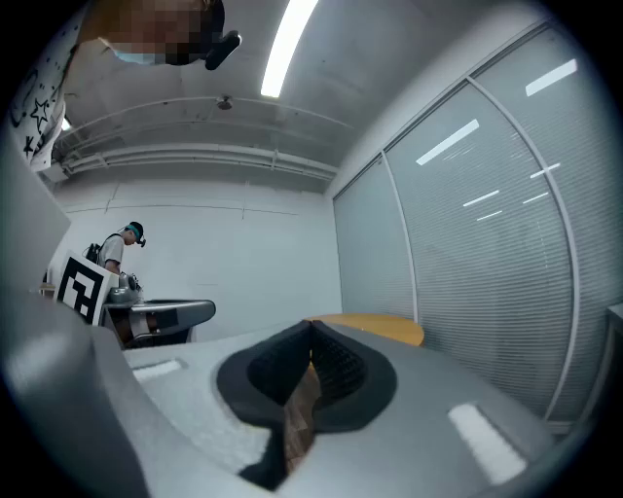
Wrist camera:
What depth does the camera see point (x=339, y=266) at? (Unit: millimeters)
2145 mm

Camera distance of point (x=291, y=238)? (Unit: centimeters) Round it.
221 cm

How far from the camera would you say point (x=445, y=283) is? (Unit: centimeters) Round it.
83 cm

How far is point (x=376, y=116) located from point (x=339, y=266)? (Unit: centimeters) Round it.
213 cm

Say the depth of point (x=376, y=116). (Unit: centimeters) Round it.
143 cm

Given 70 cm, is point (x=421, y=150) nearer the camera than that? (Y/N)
N

